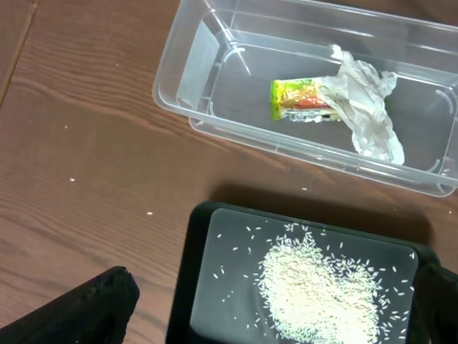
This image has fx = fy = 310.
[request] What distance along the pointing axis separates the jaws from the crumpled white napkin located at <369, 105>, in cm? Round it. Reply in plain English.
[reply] Along the gripper's pointing direction, the crumpled white napkin located at <369, 105> lies ahead of the fingertips by 25 centimetres.
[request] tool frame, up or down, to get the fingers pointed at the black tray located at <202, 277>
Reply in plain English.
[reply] To aim directly at the black tray located at <202, 277>, the end effector must shift, in its own frame, down.
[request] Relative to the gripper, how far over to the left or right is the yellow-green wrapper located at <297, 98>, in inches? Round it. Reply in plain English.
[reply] For the fingers to line up with the yellow-green wrapper located at <297, 98>, the hand should shift 1 inch to the right.
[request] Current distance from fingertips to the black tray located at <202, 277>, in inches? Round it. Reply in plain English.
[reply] The distance from the fingertips to the black tray located at <202, 277> is 13 inches.
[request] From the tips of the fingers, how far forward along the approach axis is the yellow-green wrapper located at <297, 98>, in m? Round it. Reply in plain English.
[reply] Projected onto the approach axis, the distance from the fingertips to the yellow-green wrapper located at <297, 98> comes to 0.29 metres.
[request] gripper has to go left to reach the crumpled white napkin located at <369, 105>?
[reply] No.
